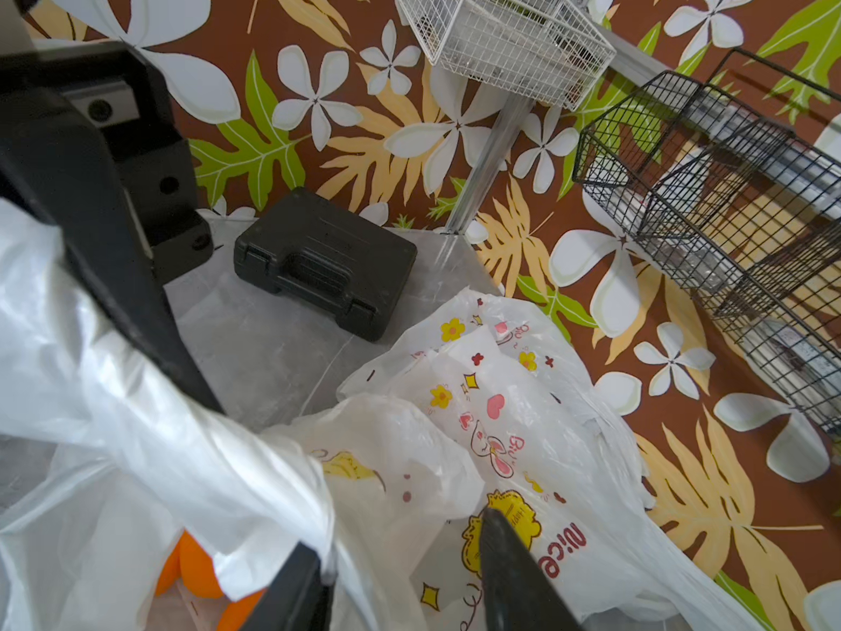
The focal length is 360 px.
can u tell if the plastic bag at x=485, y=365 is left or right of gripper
right
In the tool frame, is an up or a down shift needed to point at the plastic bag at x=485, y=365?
down
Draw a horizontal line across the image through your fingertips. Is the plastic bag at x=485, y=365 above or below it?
above
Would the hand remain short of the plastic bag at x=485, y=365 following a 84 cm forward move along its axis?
no
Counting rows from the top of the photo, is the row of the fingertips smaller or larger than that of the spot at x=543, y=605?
smaller
